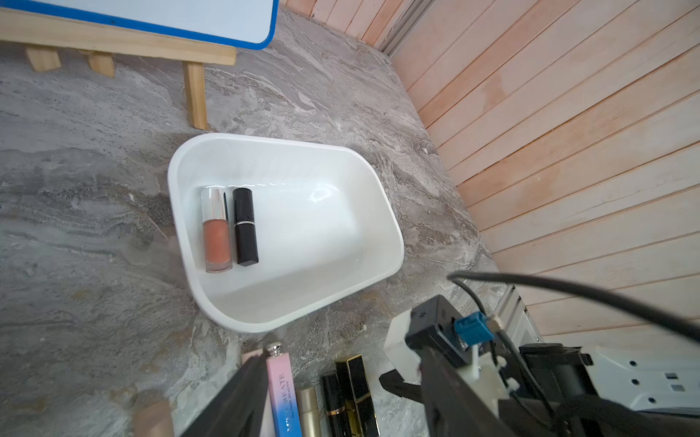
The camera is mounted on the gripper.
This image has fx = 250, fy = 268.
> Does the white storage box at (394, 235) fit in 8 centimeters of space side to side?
no
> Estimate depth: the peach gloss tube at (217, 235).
22.3 centimeters
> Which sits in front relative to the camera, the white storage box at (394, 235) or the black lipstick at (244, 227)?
the black lipstick
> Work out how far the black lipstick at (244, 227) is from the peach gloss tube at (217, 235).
2.6 centimeters
